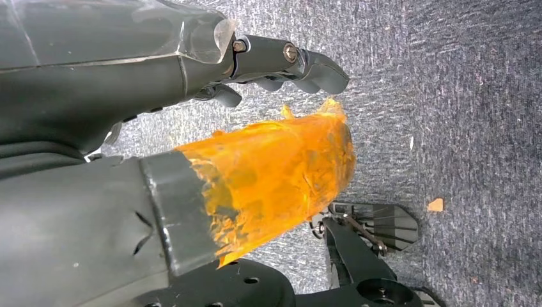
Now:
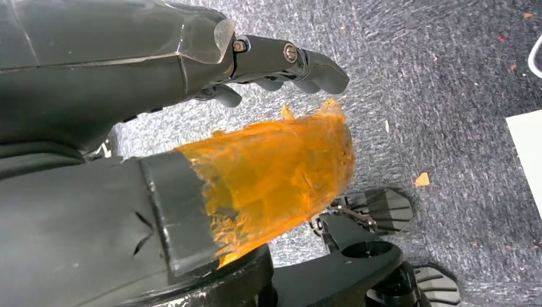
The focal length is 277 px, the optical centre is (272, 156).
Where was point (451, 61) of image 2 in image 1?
[498, 90]
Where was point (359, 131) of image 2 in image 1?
[381, 141]
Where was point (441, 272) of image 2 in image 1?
[433, 298]
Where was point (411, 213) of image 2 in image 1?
[416, 235]
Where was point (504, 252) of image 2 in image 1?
[503, 294]
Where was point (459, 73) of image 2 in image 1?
[503, 104]
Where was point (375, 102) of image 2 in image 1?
[404, 115]
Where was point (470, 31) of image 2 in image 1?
[527, 60]
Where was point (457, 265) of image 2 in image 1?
[451, 296]
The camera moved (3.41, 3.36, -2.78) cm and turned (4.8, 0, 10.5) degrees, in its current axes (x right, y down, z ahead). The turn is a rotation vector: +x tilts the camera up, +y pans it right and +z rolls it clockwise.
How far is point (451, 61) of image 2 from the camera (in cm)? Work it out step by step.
Same point in image 1: (498, 90)
Lens distortion: small
Without the rotation = (498, 90) rotated by (-4.8, 0, -10.5) degrees = (480, 75)
Parallax in x = 480 - 451 = 29 px
Pixels from centre = 480 - 272 = 208 px
Depth = (focal length * move right - pixels from centre * move ahead) / parallax = (277 * 3.41 - 208 * (-2.78)) / 29 = (944.57 - (-578.24)) / 29 = 1522.81 / 29 = 52.5 cm
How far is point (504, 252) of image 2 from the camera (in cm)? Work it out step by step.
Same point in image 1: (503, 294)
Lens distortion: small
Without the rotation = (503, 294) rotated by (-4.8, 0, -10.5) degrees = (537, 277)
Parallax in x = 537 - 504 = 33 px
Pixels from centre = 537 - 272 = 265 px
Depth = (focal length * move right - pixels from centre * move ahead) / parallax = (277 * 3.41 - 265 * (-2.78)) / 33 = (944.57 - (-736.7)) / 33 = 1681.27 / 33 = 50.9 cm
